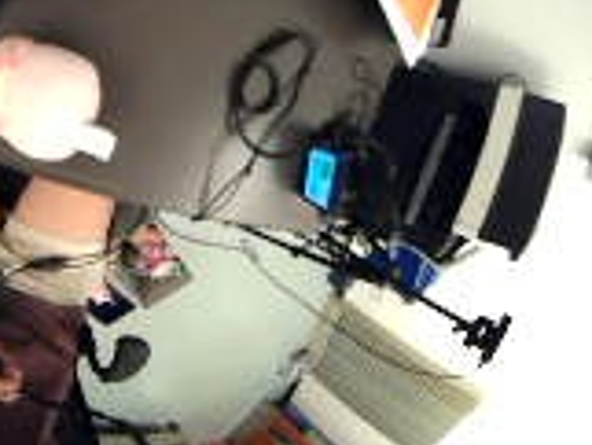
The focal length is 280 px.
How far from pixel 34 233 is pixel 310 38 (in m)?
0.592

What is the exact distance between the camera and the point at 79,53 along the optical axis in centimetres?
21.3

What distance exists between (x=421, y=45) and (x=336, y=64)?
8.55 inches

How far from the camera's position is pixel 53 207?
14.90 inches

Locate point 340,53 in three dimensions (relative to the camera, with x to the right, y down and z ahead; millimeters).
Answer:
(95, -328, 477)

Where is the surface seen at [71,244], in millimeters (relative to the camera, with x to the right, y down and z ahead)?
(-377, 69, 404)

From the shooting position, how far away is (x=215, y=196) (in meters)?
0.453

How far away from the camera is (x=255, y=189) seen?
506 mm

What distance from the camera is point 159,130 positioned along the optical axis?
0.329 metres

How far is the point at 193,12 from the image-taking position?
26.8 cm

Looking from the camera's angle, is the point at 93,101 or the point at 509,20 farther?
the point at 509,20

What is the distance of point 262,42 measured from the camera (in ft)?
1.178

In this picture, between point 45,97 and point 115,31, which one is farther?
point 115,31

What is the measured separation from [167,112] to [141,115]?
35 mm

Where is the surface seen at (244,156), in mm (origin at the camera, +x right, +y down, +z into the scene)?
(-86, -108, 452)

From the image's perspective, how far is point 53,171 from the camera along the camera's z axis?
0.263 metres

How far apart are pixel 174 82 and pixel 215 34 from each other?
0.089 meters

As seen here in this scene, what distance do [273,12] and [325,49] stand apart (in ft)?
0.465

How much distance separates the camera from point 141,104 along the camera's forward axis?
296 millimetres

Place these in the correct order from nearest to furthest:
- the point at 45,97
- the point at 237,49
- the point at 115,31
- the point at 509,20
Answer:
the point at 45,97 → the point at 115,31 → the point at 237,49 → the point at 509,20

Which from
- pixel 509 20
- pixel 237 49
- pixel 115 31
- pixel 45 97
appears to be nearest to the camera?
pixel 45 97

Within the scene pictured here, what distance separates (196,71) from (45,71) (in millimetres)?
211
